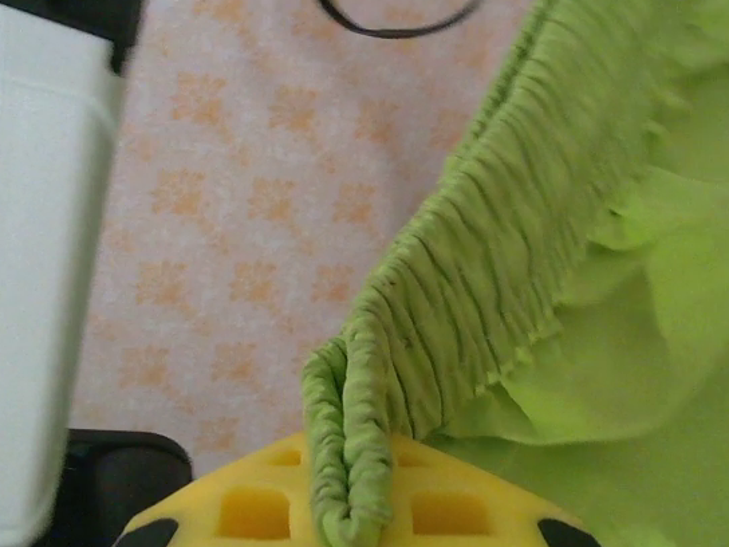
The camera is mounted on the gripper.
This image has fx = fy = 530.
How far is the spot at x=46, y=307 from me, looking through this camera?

Around 0.15 m.

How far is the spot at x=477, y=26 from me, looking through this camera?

Around 0.58 m.

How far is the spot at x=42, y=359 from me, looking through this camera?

Around 0.16 m.

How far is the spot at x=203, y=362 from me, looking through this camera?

Around 0.56 m.

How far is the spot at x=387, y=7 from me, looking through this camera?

Around 0.53 m.

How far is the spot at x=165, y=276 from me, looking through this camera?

Around 0.52 m.

